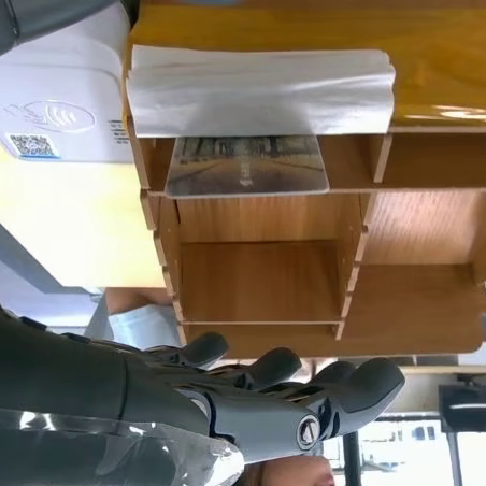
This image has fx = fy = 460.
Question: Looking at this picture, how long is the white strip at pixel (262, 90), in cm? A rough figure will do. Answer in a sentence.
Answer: Taking its longest dimension, the white strip at pixel (262, 90) measures about 9 cm.

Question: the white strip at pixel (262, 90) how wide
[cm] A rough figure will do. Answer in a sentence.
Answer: The real width of the white strip at pixel (262, 90) is roughly 3 cm.

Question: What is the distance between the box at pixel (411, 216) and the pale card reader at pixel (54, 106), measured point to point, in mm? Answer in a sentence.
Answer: From the box at pixel (411, 216) to the pale card reader at pixel (54, 106) it is 202 mm.

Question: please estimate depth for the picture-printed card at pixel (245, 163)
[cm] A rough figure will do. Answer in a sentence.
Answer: The picture-printed card at pixel (245, 163) has a depth from the camera of 16 cm.

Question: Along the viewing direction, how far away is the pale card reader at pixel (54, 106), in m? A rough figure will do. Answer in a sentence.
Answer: The camera sees the pale card reader at pixel (54, 106) at a depth of 0.22 m.

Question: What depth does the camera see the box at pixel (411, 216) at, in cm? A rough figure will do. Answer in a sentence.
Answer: The z-distance from the camera to the box at pixel (411, 216) is 28 cm.

